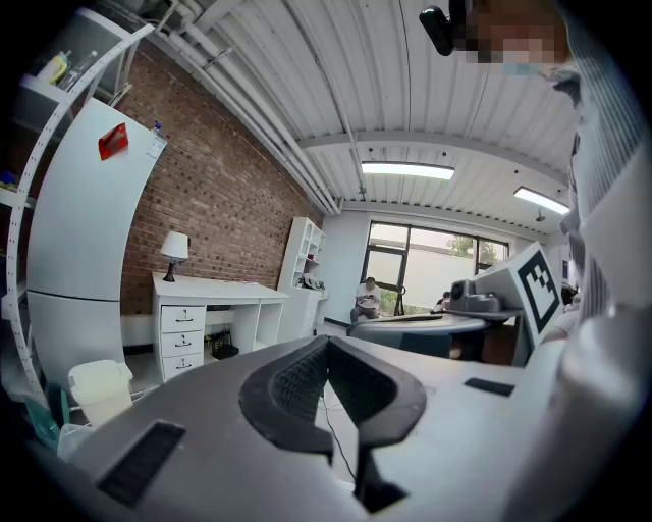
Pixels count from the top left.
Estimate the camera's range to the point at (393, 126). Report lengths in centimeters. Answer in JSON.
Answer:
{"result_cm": 149.2}
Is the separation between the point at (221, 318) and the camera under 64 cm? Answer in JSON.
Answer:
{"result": false}
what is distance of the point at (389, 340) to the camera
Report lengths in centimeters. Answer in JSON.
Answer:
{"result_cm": 9.9}
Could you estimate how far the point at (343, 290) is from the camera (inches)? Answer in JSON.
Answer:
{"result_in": 134.7}
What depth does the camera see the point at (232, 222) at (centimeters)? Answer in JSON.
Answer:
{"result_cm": 162.8}
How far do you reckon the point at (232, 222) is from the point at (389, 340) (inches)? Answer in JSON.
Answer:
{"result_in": 77.7}
